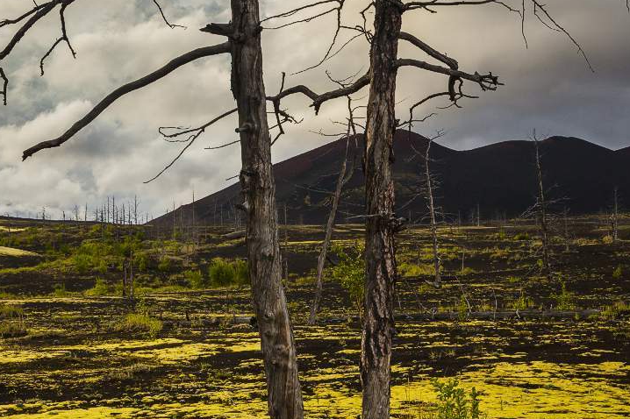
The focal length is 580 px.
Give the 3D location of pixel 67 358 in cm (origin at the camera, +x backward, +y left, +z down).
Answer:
(-1486, 669, 401)

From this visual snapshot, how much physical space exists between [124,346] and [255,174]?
1428cm

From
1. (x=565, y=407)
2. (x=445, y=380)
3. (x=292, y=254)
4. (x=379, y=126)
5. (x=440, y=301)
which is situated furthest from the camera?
(x=292, y=254)

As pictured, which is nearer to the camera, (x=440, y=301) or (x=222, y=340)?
(x=222, y=340)

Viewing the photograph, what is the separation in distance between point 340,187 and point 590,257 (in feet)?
143

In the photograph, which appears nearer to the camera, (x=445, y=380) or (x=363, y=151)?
(x=363, y=151)

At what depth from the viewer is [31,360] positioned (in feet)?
47.7

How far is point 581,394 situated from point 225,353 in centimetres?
893

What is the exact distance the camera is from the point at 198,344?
17.2 metres

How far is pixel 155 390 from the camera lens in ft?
35.5

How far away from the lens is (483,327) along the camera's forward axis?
1885 centimetres

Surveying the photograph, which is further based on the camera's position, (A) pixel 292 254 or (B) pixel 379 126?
(A) pixel 292 254

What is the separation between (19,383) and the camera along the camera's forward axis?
11.6 m

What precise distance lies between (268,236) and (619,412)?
6.36 m

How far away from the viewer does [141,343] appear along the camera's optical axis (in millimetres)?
17668

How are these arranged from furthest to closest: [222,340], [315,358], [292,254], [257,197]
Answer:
[292,254]
[222,340]
[315,358]
[257,197]

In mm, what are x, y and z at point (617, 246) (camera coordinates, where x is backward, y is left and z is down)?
(-53318, -26637, 3399)

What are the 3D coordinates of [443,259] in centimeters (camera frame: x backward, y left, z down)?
(-5031, -1091, 439)

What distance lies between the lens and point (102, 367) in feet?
44.2

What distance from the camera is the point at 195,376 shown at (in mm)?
12204

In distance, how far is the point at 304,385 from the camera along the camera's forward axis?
1076cm

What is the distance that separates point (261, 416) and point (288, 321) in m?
4.54

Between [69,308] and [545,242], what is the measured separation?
2488cm
